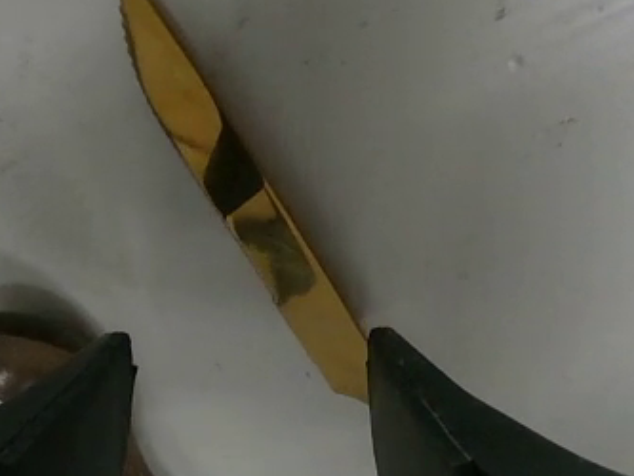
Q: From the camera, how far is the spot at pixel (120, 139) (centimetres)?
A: ~13.6 cm
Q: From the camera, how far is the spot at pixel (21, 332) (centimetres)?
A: ~16.3 cm
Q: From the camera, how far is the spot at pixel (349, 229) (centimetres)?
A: ~14.5 cm
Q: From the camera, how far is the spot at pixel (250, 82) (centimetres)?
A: ~12.6 cm
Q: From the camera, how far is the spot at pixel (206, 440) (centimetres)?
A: ~19.8 cm
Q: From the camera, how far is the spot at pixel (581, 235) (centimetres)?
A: ~14.1 cm
